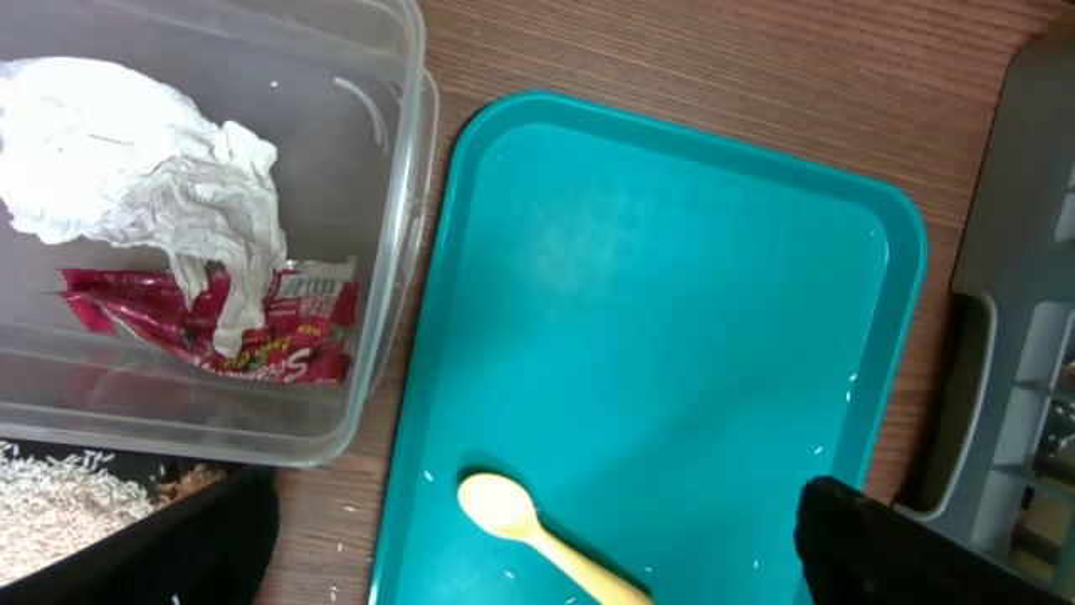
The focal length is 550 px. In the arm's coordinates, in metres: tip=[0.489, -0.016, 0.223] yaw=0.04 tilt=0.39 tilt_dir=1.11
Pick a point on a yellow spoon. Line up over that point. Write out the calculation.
Yellow spoon: pixel (494, 498)
Going straight down, the gripper lands at: (462, 316)
Error right in the image ≈ 0.018 m
Error up in the image ≈ -0.108 m
Image right, in the arm's axes = (cos(yaw), sin(yaw)) = (cos(0.04), sin(0.04)) = (0.999, 0.040)
Image up, in the arm's axes = (-sin(yaw), cos(yaw)) = (-0.040, 0.999)
Move = error right × image right + error up × image up = 0.018 × (0.999, 0.040) + (-0.108) × (-0.040, 0.999) = (0.022, -0.107) m
New position = tip + move = (0.489, -0.016) + (0.022, -0.107) = (0.511, -0.123) m
Distance to move = √(0.022² + (-0.107)²) = 0.109 m
Lined up to begin with (within 0.02 m)? 0.109 ≥ 0.02, so no
